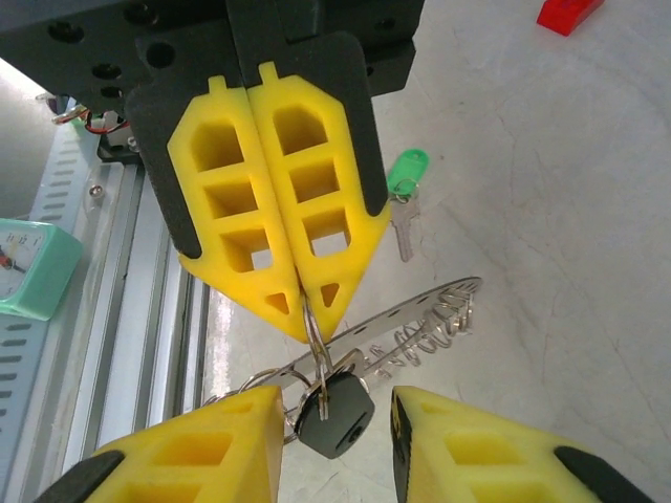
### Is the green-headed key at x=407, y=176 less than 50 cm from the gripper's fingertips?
Yes.

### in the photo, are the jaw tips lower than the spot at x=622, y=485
No.

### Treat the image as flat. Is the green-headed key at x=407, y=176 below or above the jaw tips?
Above.

